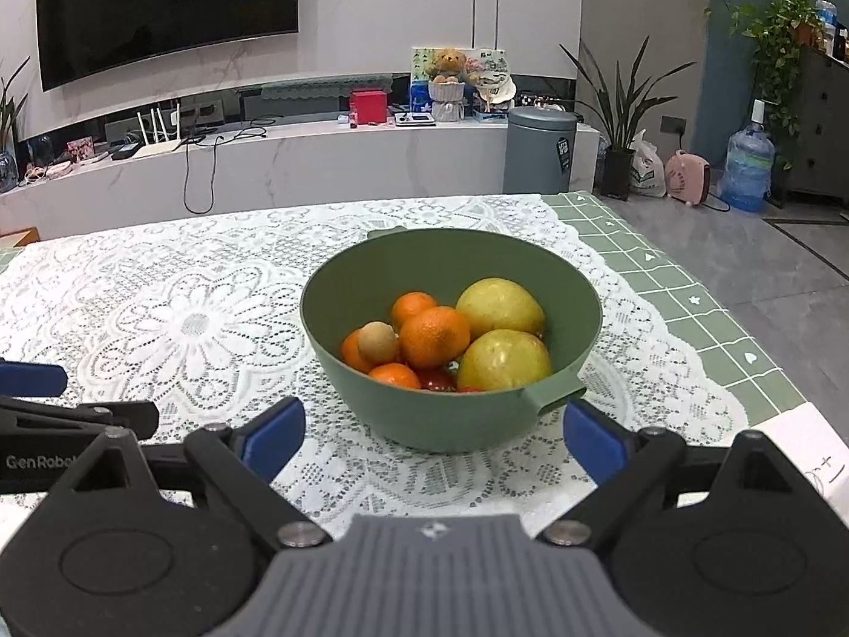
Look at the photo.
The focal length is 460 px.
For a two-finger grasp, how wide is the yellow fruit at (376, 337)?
About 26 mm, judging by the image.
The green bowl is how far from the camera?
Maybe 350 mm.
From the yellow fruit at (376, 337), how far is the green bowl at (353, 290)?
Roughly 74 mm.
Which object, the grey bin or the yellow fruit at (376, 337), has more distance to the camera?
The grey bin is the farther one.
